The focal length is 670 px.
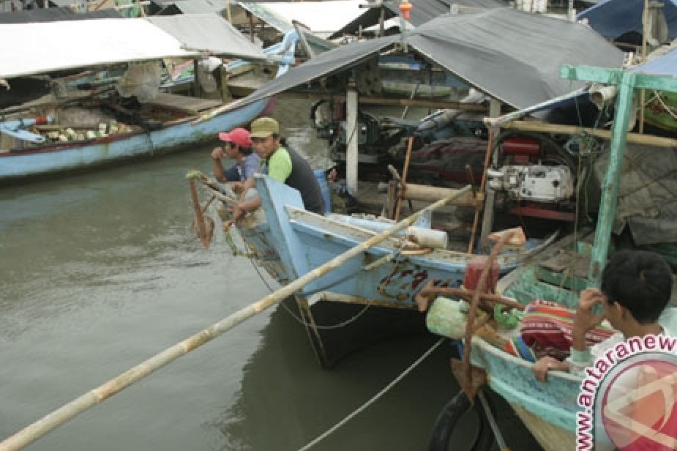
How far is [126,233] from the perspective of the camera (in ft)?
32.1

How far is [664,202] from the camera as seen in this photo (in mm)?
5384

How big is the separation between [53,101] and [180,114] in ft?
8.26

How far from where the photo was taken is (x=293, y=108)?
1793cm

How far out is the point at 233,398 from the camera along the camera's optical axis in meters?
5.96

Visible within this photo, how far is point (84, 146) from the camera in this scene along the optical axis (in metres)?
11.6

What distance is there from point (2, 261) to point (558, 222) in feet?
22.9

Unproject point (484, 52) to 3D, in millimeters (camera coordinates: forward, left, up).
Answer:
(6451, -1385, 1651)

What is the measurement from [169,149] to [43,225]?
357 cm

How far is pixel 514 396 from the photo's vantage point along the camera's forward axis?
382 centimetres

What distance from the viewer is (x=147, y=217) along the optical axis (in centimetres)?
1042

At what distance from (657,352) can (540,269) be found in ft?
8.60

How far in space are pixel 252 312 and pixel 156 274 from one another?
4.98m

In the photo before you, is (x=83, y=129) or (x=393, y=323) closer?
(x=393, y=323)

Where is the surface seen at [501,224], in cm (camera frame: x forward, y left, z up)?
(650, -155, 1)

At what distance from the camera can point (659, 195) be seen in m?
5.36

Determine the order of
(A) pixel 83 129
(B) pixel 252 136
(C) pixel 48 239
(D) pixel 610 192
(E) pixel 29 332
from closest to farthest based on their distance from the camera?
1. (D) pixel 610 192
2. (B) pixel 252 136
3. (E) pixel 29 332
4. (C) pixel 48 239
5. (A) pixel 83 129

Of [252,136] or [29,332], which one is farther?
[29,332]

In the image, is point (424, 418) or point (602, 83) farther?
point (424, 418)

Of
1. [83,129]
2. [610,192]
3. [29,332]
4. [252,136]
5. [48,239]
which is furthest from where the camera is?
[83,129]

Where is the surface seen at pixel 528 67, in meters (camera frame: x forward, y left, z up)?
(6.56, -1.83, 1.52)

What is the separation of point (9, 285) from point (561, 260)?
252 inches

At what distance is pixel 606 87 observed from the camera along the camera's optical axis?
481 cm
